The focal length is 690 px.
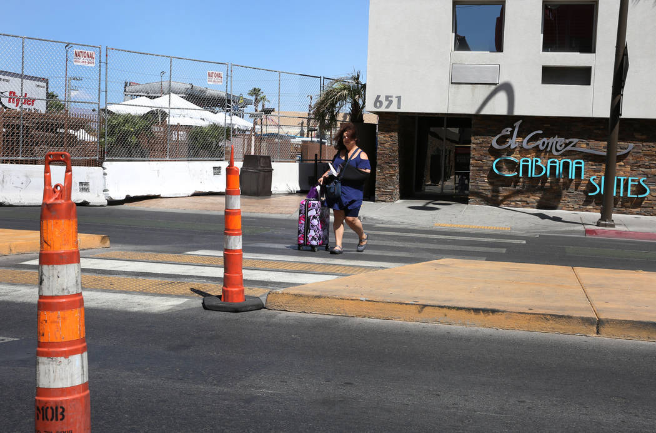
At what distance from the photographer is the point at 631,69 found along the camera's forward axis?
17.9m

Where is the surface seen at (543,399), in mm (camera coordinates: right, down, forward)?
(1281, 1087, 4102)

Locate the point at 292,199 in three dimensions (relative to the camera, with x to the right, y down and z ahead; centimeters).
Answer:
(-106, -49, 2034)

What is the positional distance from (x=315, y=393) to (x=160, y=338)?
5.41 feet

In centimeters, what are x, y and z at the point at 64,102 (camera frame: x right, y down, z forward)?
(-635, -273, 1662)

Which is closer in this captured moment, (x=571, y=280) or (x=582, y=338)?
(x=582, y=338)

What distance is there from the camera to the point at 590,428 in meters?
3.67

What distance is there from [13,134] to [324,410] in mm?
14690

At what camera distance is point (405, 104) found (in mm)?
19344

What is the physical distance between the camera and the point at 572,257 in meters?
10.8

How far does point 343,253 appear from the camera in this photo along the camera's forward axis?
10.1m

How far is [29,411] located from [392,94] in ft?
54.8

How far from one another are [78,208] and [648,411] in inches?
591

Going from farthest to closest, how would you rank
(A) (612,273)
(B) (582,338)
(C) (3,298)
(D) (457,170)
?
1. (D) (457,170)
2. (A) (612,273)
3. (C) (3,298)
4. (B) (582,338)

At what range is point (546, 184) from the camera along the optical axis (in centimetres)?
1917

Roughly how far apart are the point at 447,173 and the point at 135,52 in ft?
33.6

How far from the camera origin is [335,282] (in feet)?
22.8

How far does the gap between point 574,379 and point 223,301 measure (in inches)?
122

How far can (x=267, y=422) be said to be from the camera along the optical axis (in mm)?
3660

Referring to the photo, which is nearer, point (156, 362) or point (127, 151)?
point (156, 362)

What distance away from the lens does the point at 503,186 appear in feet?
63.9

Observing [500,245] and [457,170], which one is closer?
[500,245]

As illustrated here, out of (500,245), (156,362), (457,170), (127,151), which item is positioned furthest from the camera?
(457,170)
